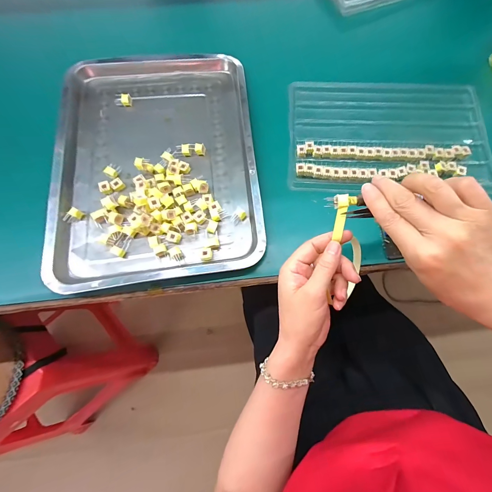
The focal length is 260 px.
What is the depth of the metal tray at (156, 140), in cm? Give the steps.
Edge pixels: (153, 56), (153, 281)
Physical span: about 34.9 cm
Apparent span = 281 - 56 = 225 px
Distance = focal length * physical span / apparent span = 260 * 34.9 / 225 = 40.3 cm
